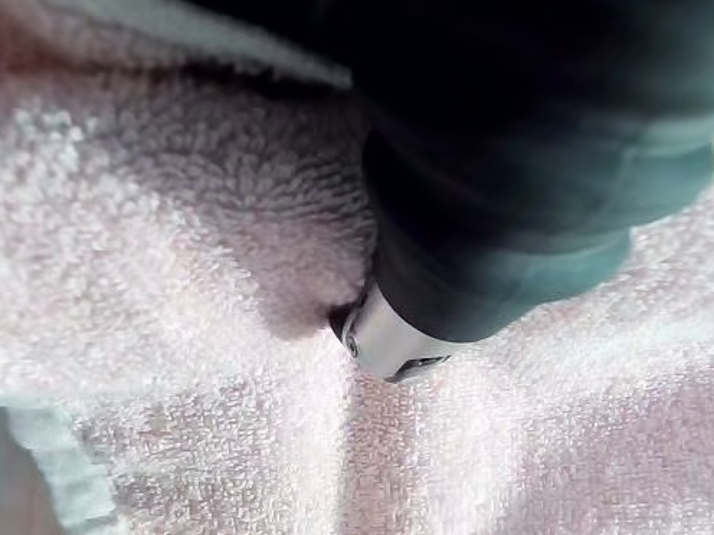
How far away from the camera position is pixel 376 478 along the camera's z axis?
133 millimetres

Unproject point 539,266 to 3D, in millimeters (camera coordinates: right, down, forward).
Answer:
(32, 0, 75)

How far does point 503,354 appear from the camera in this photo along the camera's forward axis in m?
0.118

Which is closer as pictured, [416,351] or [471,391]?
[416,351]

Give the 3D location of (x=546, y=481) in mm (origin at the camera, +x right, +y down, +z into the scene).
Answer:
(61, 69, 136)

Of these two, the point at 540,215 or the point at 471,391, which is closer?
the point at 540,215

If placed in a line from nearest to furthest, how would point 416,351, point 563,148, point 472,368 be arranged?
point 563,148, point 416,351, point 472,368

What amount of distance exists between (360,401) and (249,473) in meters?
0.040

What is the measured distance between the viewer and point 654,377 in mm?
123

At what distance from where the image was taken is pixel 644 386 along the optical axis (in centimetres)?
12.4

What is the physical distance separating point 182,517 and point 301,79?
0.135 m

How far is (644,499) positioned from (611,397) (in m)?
0.043

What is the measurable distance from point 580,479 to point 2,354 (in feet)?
0.571

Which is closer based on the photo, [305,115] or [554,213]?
[554,213]

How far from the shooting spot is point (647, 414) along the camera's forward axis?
4.98 inches

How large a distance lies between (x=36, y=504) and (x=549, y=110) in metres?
0.188

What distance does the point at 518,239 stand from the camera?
0.068 m

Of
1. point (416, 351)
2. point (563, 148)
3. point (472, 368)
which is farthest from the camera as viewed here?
point (472, 368)

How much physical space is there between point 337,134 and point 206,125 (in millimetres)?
30

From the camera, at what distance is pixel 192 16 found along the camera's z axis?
3.64 inches

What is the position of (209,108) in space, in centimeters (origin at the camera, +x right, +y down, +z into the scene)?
(-3.3, -3.6, 10.1)

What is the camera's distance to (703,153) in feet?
0.203

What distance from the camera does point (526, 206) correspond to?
0.061m
